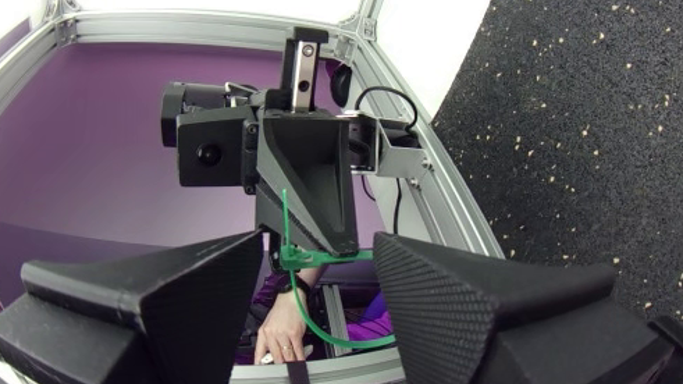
Report the depth value at the surface at (167, 176). 153 cm
Report the depth value at the surface at (86, 88). 173 cm
Report the depth value at the surface at (433, 379). 8 cm
Report the depth value at the surface at (583, 253). 22 cm
Report the depth value at the surface at (131, 28). 52 cm
Report the depth value at the surface at (181, 221). 139 cm
Depth to the surface at (89, 131), please. 151 cm
Roughly how far is the surface at (583, 253) from the surface at (86, 88) in the actual scene? 274 cm
